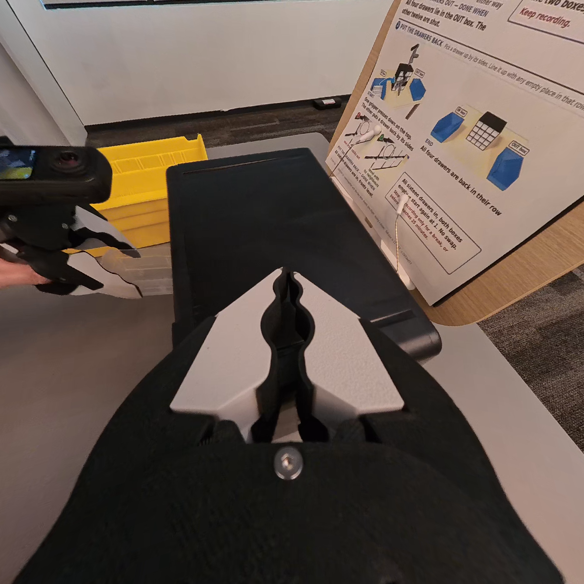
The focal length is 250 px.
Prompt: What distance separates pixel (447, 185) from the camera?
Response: The camera is 236mm from pixel (447, 185).

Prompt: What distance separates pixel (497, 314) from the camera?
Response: The camera is 1228mm from pixel (497, 314).

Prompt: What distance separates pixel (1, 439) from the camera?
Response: The camera is 302mm from pixel (1, 439).

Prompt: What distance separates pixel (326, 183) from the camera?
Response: The camera is 244mm from pixel (326, 183).

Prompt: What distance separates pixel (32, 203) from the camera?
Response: The camera is 189mm from pixel (32, 203).

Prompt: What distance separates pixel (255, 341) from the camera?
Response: The camera is 85mm from pixel (255, 341).

